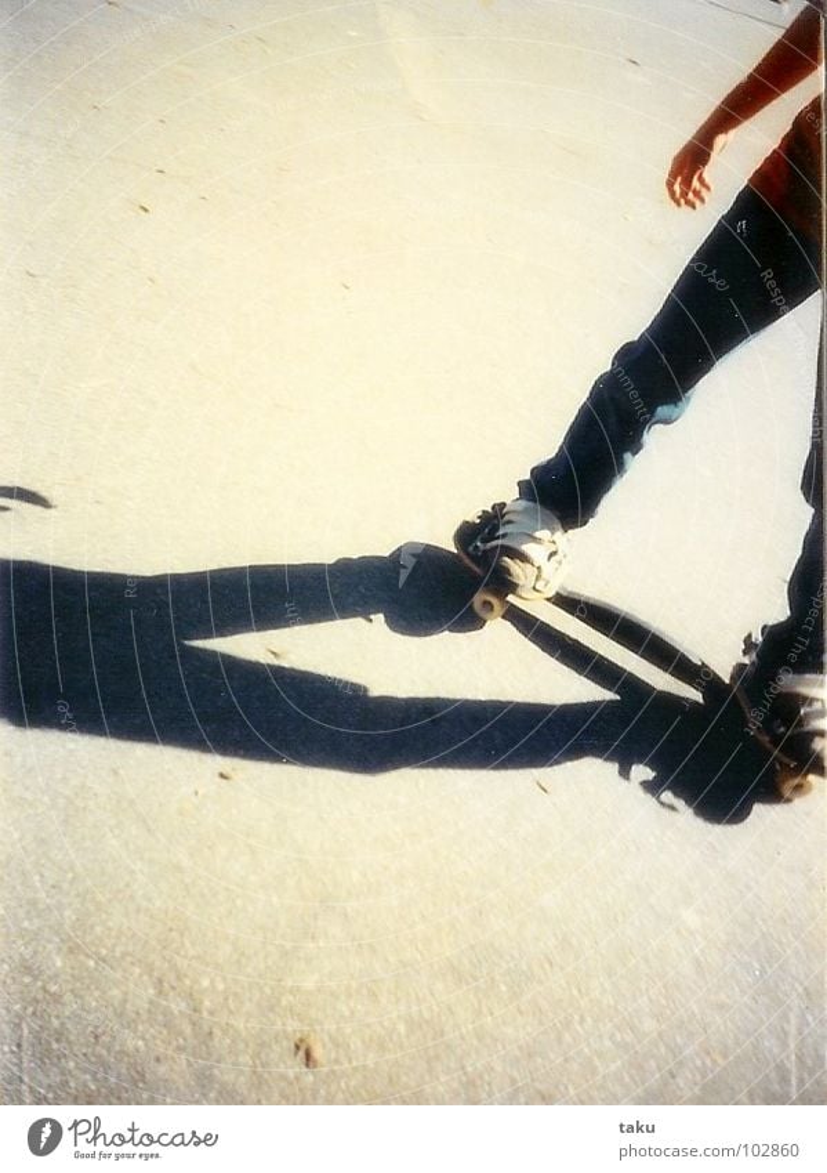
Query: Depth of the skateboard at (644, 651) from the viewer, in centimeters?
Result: Approximately 275.7 cm.
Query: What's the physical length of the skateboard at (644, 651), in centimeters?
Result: It comes to about 75.1 cm.
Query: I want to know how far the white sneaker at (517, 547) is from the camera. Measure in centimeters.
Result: It's about 273.8 cm away.
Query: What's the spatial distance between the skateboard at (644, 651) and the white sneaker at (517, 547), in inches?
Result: My estimate is 11.5 in.
